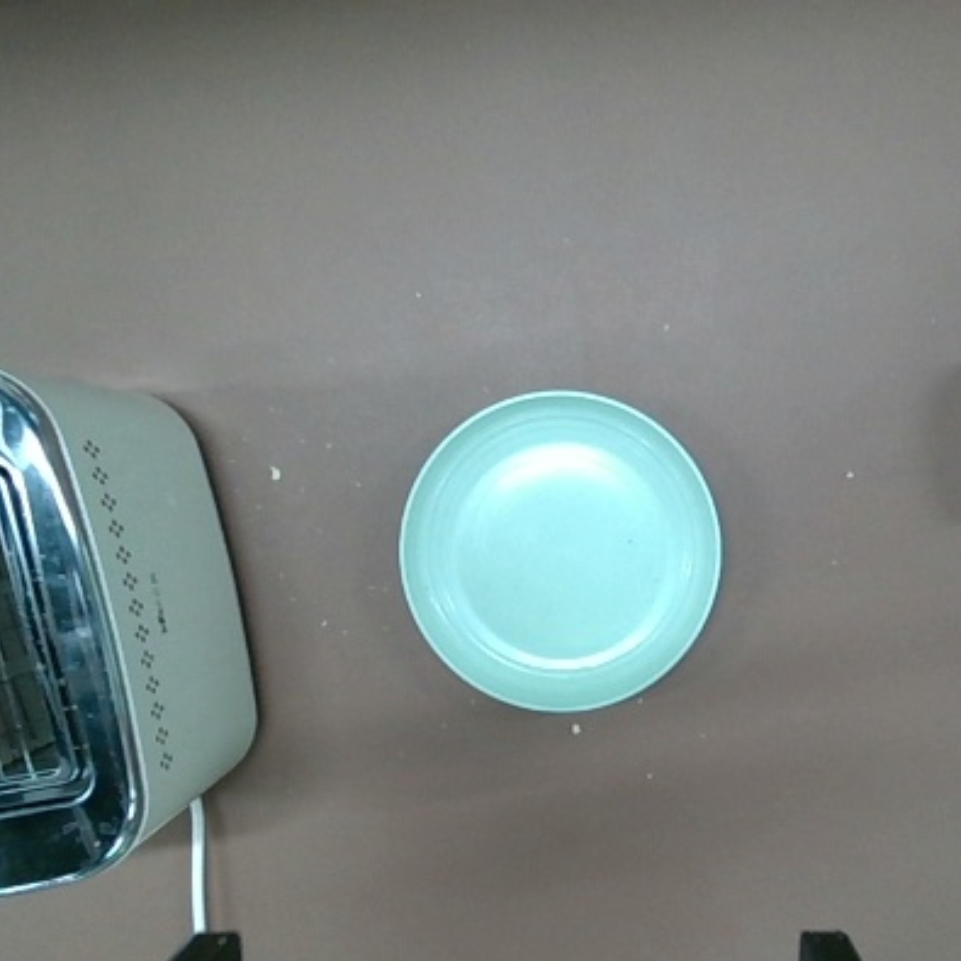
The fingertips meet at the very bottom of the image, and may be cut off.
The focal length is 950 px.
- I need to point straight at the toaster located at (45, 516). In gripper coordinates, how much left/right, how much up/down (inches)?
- To line the gripper up with the toaster located at (45, 516) in its own frame, it should move 9.2 in left and 2.9 in up.
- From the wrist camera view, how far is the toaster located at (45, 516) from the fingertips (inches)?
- The separation between the fingertips and the toaster measures 14.3 in.
